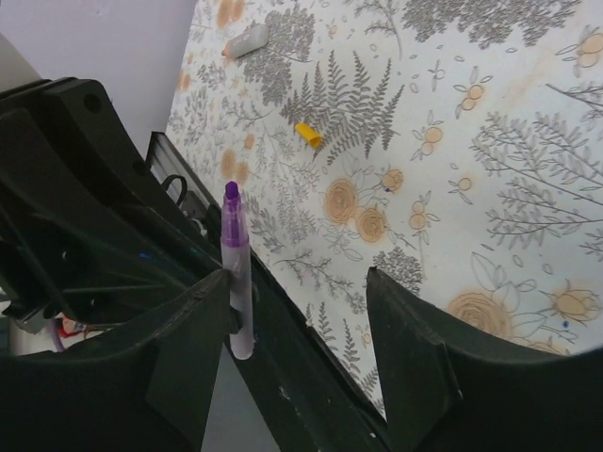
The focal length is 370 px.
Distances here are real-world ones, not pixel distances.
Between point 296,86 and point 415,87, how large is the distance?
14.8 cm

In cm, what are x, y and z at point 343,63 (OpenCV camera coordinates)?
(3.7, -14.7, 32.6)

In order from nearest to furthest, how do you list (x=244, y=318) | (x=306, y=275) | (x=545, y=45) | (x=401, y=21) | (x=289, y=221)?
1. (x=244, y=318)
2. (x=545, y=45)
3. (x=401, y=21)
4. (x=306, y=275)
5. (x=289, y=221)

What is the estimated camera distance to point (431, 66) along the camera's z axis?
0.845 ft

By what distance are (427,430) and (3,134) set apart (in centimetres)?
15.6

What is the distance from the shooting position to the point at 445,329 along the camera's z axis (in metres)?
0.09

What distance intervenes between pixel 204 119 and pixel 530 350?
0.54 m

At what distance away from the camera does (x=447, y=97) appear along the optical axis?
0.814 feet

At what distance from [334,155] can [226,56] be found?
25.9cm

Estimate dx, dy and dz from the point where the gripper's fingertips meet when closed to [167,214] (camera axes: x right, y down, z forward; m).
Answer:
(-0.059, -0.026, 0.017)

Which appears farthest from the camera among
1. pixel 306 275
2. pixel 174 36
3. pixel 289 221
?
pixel 174 36

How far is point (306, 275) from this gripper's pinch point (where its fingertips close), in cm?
20.6

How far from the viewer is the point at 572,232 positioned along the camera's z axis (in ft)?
0.63

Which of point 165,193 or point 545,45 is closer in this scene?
point 165,193

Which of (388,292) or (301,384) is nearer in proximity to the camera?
(388,292)

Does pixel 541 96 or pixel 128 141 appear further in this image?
pixel 541 96

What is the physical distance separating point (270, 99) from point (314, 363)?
0.28 meters

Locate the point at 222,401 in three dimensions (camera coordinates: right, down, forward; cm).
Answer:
(-10.2, 22.1, 47.4)

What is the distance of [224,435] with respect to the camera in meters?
0.47

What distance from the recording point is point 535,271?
0.20m

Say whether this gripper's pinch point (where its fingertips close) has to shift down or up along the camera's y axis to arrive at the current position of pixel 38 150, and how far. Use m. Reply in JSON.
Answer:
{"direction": "up", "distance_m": 0.048}

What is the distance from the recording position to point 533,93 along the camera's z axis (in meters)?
0.21

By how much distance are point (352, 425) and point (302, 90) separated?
310 millimetres

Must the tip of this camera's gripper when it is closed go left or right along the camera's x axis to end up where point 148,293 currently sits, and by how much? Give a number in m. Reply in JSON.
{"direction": "left", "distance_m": 0.066}

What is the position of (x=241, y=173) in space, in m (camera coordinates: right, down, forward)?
(-0.074, -0.069, 0.457)

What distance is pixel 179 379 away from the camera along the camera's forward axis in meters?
0.09

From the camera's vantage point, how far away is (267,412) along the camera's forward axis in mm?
397
